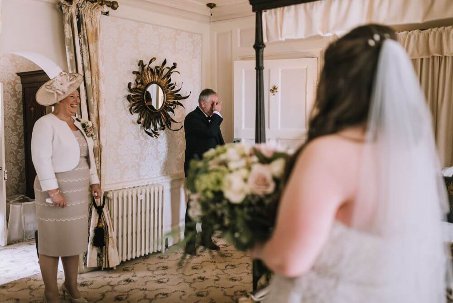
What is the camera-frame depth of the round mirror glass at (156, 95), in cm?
425.4
